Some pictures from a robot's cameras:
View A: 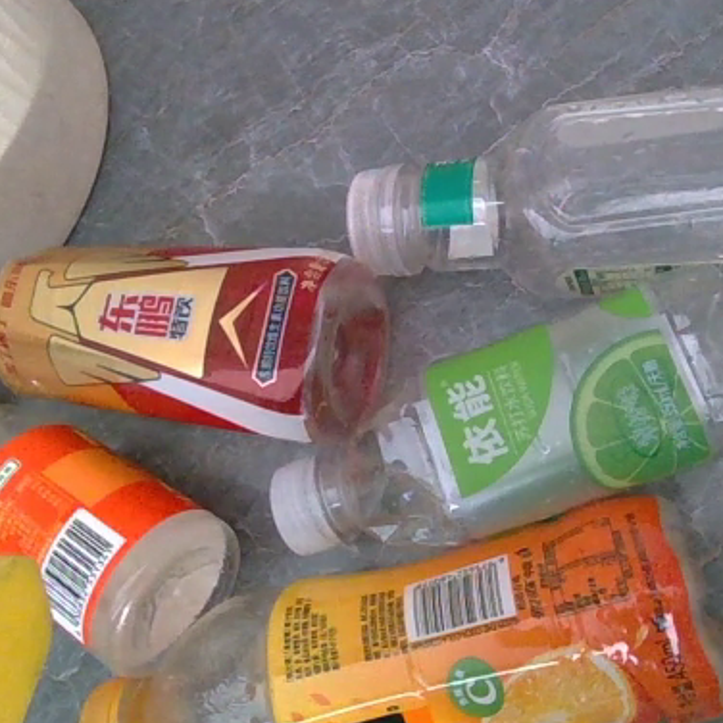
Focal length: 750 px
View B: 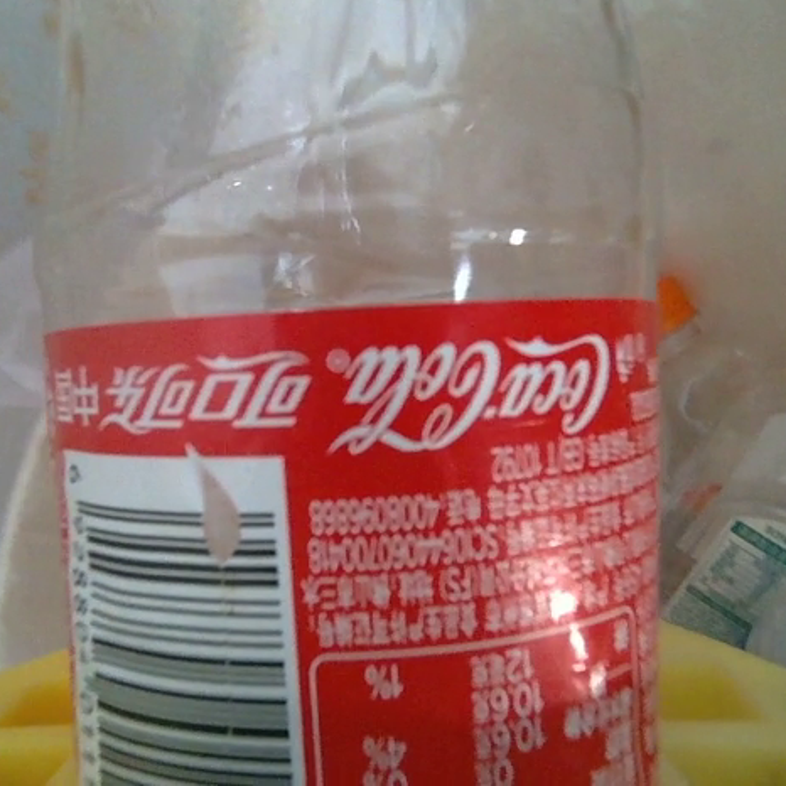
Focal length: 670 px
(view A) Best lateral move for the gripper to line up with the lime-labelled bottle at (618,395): right.
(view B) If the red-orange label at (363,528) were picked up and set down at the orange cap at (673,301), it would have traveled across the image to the right.
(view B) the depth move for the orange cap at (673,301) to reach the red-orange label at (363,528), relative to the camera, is closer
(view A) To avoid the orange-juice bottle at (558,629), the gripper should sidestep left.
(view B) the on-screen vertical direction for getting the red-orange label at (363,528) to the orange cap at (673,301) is up
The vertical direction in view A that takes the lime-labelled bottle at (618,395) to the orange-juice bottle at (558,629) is down.
